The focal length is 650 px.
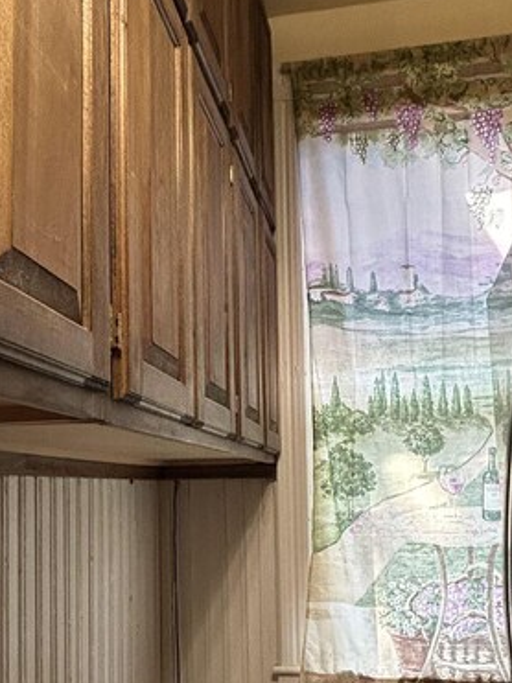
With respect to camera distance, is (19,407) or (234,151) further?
(234,151)

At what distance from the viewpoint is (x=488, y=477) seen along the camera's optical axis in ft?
5.58

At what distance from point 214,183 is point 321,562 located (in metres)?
1.06

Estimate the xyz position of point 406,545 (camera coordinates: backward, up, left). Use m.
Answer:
(-1.71, -0.58, -0.42)

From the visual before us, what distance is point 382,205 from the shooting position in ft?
6.42

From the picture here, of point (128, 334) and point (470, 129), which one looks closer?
point (128, 334)

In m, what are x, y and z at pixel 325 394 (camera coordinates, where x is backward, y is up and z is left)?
(-1.87, -0.17, -0.20)

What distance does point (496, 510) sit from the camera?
167cm

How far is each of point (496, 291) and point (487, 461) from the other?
1.53 feet

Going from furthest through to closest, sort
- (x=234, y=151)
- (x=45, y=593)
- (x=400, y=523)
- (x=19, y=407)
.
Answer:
(x=400, y=523), (x=234, y=151), (x=45, y=593), (x=19, y=407)

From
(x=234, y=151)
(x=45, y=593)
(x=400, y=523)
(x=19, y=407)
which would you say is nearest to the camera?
(x=19, y=407)

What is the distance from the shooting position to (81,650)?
134cm

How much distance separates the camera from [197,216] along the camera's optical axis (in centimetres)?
114

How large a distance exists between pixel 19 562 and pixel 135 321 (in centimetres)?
64

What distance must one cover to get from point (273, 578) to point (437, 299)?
0.93 metres

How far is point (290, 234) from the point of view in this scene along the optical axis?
2.02 metres

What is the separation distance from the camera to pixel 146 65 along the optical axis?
36.8 inches

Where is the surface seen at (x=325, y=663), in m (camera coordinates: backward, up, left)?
(-1.68, -0.91, -0.20)

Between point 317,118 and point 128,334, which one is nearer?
point 128,334

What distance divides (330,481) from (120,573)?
0.63m

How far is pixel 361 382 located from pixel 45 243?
1356 mm

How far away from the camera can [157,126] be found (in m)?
0.97

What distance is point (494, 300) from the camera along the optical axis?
1599 millimetres
